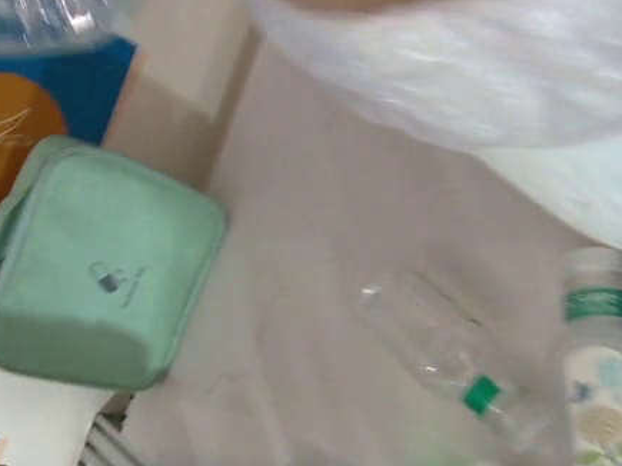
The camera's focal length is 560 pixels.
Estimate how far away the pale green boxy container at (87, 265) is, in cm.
60.3
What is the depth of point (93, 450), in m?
0.785
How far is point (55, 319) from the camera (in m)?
0.597
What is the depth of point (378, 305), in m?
0.435
